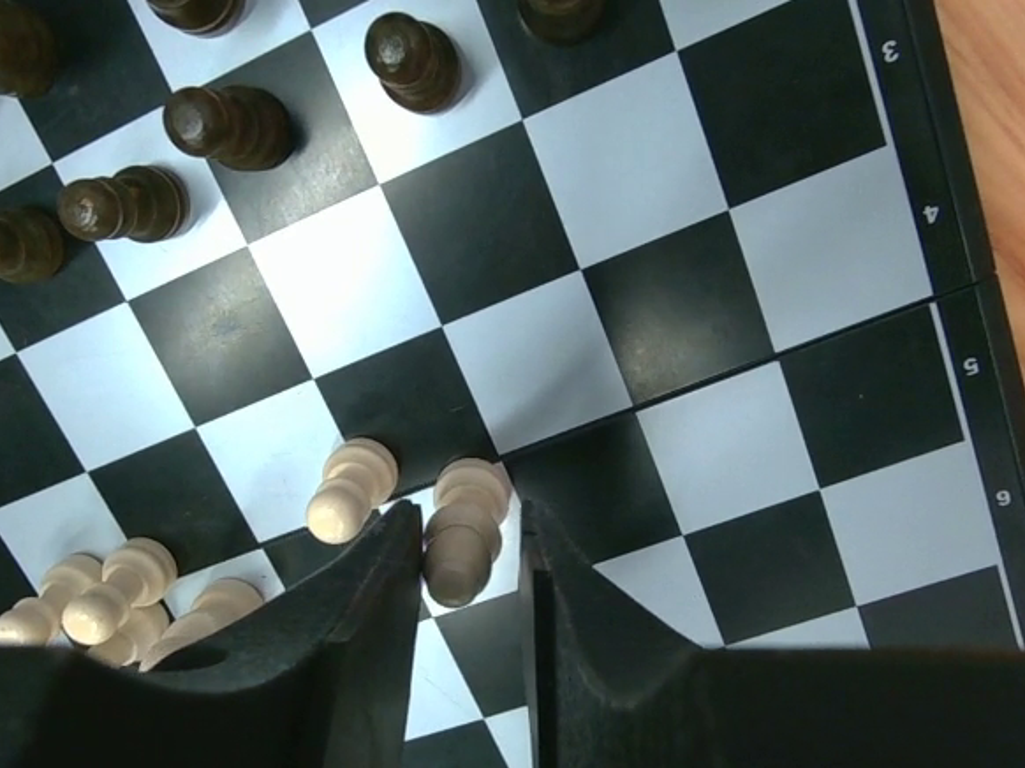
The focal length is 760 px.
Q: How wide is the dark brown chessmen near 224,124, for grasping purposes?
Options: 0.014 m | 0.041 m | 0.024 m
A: 0.014 m
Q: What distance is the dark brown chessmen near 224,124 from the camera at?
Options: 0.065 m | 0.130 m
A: 0.130 m
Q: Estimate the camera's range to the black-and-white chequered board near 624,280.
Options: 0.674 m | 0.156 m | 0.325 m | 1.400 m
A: 0.156 m
